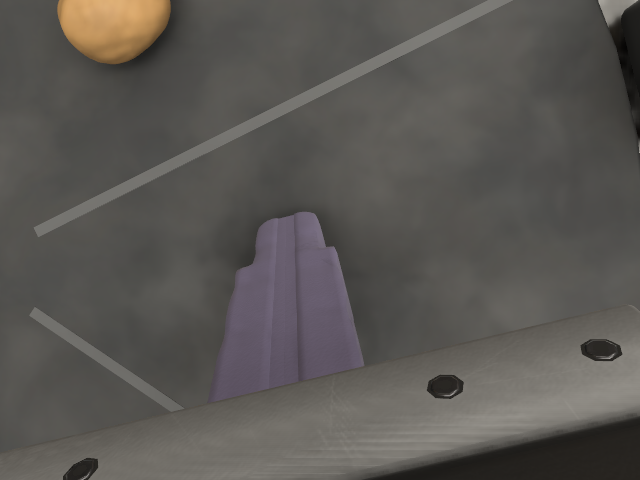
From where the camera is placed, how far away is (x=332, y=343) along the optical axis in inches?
3.97

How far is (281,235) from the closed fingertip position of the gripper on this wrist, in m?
0.022

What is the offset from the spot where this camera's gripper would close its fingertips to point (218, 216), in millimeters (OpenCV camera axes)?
(-29, -11, 5)

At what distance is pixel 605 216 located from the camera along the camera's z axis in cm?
18.6

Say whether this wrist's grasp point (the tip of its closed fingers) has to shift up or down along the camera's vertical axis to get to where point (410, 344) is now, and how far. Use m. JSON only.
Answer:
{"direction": "down", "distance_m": 0.037}

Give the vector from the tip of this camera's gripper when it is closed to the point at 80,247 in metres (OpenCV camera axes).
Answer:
(-0.081, 0.001, 0.007)

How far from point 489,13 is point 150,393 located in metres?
0.189

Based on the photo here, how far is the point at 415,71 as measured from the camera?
18.6 centimetres

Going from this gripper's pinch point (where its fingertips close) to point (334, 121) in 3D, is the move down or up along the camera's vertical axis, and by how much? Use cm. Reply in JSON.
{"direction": "up", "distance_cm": 4.6}

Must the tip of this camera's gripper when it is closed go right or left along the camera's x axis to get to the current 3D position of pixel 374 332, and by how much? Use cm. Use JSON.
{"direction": "right", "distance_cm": 3.0}

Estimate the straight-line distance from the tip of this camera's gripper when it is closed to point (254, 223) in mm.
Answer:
18

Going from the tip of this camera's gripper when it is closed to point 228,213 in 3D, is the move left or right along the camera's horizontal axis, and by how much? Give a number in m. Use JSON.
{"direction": "left", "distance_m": 0.025}

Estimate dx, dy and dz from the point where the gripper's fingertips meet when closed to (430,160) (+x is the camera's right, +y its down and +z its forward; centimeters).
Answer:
(5.0, -3.1, 0.2)

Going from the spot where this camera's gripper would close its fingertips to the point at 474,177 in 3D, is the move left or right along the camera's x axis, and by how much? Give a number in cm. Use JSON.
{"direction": "right", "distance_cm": 6.6}

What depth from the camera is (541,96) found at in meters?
0.185

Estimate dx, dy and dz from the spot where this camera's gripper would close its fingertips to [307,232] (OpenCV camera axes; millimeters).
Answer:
(5, -5, -25)

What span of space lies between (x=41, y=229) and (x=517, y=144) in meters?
0.180

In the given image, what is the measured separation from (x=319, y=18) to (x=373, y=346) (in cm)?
12.3

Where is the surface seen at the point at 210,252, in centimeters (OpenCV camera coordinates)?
(-4.1, 0.5, 19.1)

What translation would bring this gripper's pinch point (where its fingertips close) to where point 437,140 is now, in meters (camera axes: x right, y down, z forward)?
(0.052, -0.039, 0.001)
